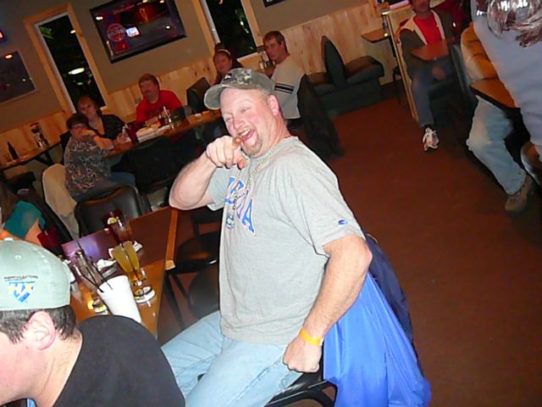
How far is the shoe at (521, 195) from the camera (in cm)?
312.5
